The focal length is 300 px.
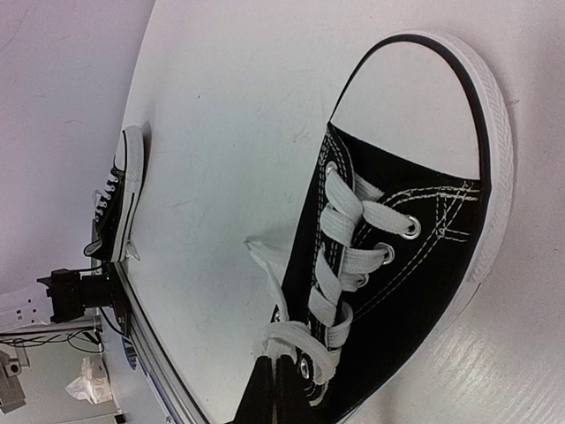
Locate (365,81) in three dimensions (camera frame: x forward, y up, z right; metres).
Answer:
(0.110, 0.052, 0.036)

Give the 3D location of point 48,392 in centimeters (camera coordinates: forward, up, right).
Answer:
(63.4, -54.9, -69.3)

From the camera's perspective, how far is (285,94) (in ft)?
0.658

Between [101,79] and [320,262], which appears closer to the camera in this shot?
[320,262]

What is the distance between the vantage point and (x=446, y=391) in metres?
0.115

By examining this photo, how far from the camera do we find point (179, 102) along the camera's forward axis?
33.3cm

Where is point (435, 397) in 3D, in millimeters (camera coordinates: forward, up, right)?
(118, -92, 80)

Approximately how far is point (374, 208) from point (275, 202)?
10.6 centimetres

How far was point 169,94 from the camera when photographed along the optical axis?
360 mm

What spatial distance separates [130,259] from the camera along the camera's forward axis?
480 millimetres

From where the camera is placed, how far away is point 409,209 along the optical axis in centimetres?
10.1

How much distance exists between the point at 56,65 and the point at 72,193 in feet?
0.889

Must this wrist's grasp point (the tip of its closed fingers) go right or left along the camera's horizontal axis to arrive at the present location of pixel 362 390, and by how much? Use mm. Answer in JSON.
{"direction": "right", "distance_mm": 38}

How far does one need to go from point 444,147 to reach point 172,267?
31.6cm

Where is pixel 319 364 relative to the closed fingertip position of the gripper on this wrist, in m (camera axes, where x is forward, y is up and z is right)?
(0.011, -0.007, 0.014)

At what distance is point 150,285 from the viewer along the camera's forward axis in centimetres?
40.1

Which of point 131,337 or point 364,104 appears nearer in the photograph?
point 364,104

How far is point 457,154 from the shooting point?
0.089 meters

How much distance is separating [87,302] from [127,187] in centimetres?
24.2

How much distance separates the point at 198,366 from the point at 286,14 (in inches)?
13.73

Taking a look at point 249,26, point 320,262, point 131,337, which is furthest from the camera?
point 131,337

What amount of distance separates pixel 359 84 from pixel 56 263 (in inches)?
29.51

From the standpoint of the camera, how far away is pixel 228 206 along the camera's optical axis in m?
0.250

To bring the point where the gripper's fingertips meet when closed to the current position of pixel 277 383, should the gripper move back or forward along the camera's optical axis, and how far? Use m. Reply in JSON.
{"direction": "back", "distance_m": 0.017}

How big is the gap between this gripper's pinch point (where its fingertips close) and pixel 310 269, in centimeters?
5.5

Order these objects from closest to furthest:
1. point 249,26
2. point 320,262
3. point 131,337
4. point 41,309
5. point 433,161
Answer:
point 433,161, point 320,262, point 249,26, point 41,309, point 131,337

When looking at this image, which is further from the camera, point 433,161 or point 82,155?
point 82,155
